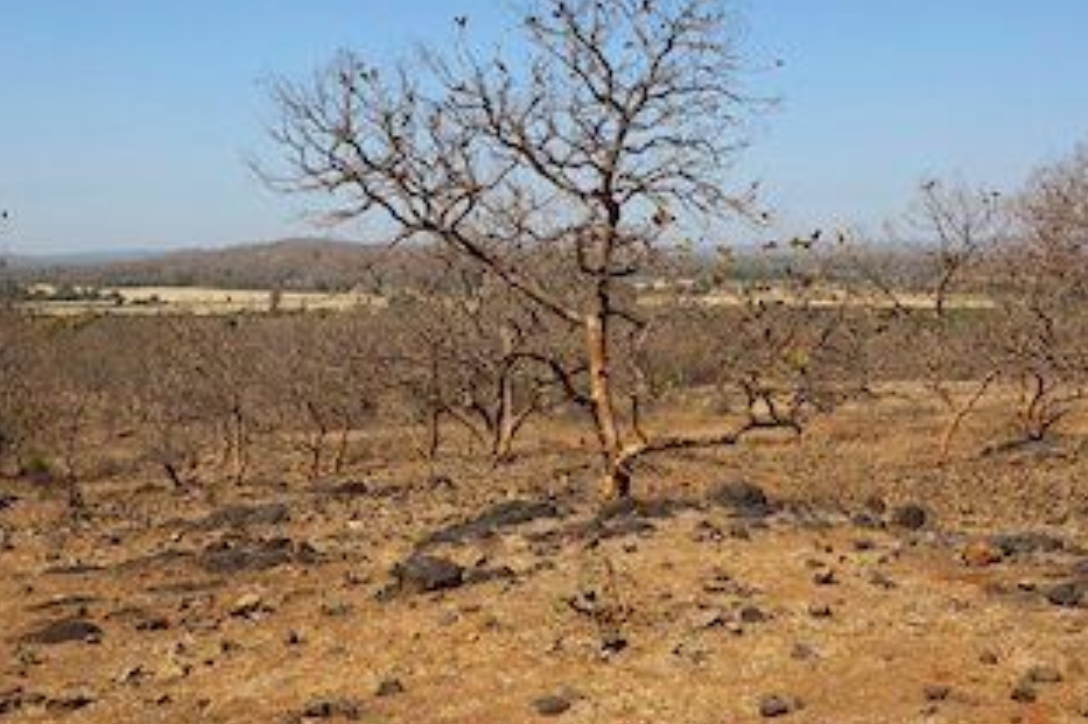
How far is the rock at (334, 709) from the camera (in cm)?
729.5
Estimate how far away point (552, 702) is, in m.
7.094
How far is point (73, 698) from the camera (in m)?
7.939
